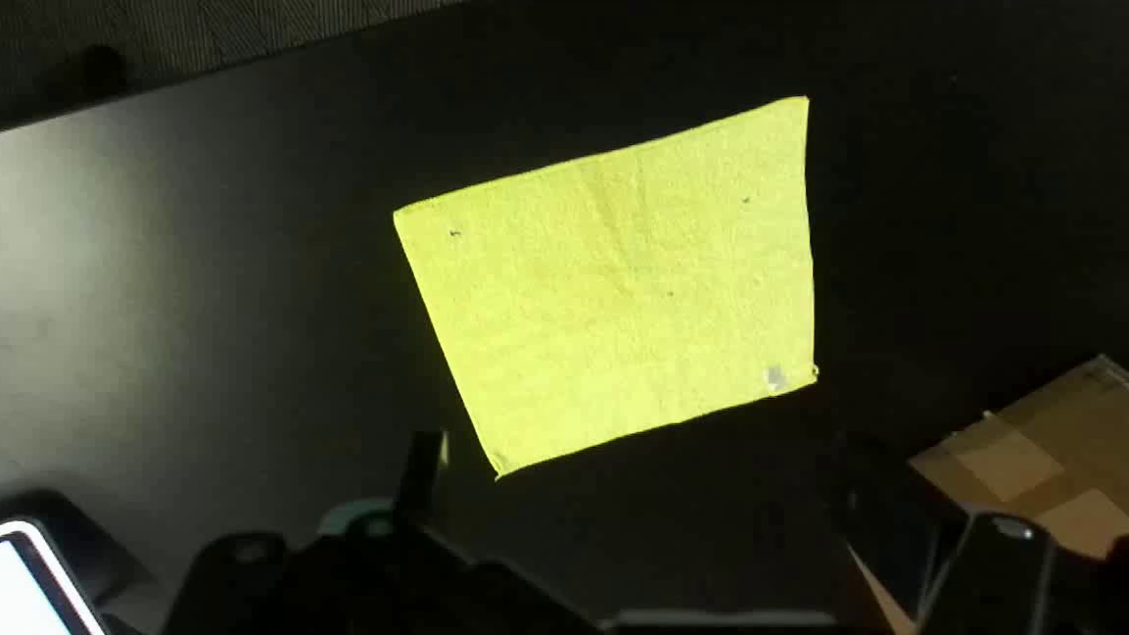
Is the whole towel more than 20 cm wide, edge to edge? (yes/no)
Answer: Yes.
